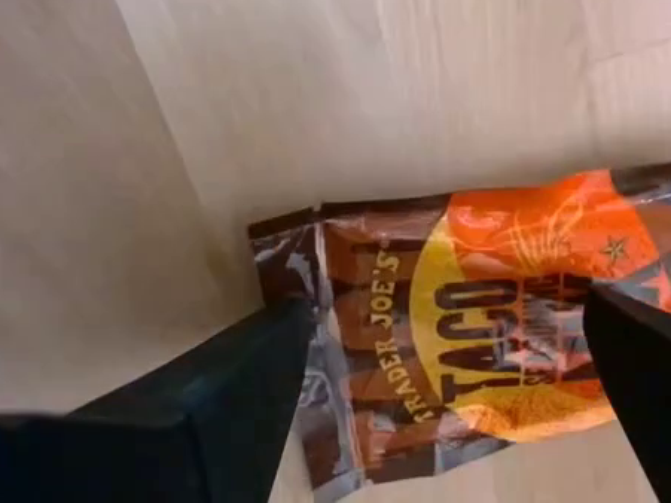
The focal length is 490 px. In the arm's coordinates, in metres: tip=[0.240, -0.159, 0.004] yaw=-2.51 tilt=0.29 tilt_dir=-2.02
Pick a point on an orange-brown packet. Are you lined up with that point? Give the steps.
Orange-brown packet: pixel (546, 310)
Going straight down, the gripper lands at: (433, 305)
Error right in the picture: about 0.028 m
Error up in the picture: about -0.003 m
Picture right, in the arm's axes = (cos(yaw), sin(yaw)) = (cos(-2.51), sin(-2.51)) = (-0.807, -0.590)
Picture up, in the arm's axes = (-sin(yaw), cos(yaw)) = (0.590, -0.807)
Move = error right * picture right + error up * picture up = 0.028 * (-0.807, -0.590) + (-0.003) * (0.590, -0.807) = (-0.024, -0.014) m
Target = tip + move = (0.240, -0.159) + (-0.024, -0.014) = (0.216, -0.173) m
Distance to move = sqrt((-0.024)^2 + (-0.014)^2) = 0.028 m
Lined up (within 0.02 m)? 0.028 >= 0.02, so no
